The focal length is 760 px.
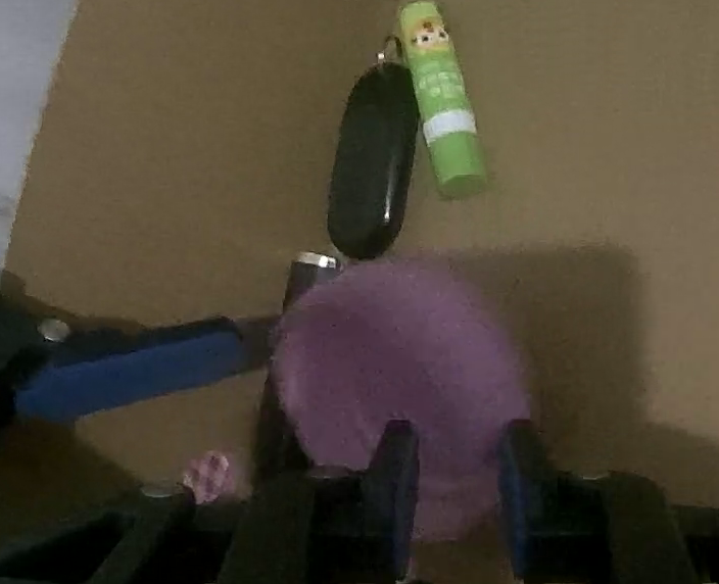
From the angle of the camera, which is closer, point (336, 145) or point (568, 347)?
point (568, 347)

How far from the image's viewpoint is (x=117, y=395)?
0.526ft

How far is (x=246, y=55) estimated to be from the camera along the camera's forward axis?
0.212 metres

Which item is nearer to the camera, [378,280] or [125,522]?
[125,522]

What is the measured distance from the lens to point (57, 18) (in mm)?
1031

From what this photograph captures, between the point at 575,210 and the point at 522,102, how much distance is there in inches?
1.41

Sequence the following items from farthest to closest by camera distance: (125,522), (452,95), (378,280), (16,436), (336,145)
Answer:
(336,145) → (452,95) → (16,436) → (378,280) → (125,522)

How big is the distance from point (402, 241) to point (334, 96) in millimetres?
51

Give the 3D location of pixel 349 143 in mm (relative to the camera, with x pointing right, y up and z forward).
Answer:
(-3, 45, 233)

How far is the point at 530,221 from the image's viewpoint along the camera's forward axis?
19.8 cm

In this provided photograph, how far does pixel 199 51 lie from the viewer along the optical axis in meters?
0.202

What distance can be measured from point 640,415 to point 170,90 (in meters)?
0.145

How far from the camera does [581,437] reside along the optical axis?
0.588 feet

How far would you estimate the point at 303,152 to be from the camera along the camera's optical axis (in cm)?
23.2

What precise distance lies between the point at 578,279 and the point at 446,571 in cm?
7.8

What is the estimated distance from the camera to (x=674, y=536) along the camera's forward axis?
7.8 cm

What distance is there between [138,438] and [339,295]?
85 millimetres

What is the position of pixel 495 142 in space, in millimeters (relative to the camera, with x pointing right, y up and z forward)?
(37, 41, 208)

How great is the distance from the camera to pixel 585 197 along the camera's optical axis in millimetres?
187

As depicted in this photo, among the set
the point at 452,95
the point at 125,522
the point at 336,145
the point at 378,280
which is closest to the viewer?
the point at 125,522

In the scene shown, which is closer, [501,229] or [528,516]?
[528,516]

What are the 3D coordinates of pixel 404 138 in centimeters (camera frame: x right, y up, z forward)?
(1.3, 4.4, 22.0)

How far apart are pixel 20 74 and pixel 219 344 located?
100.4 centimetres
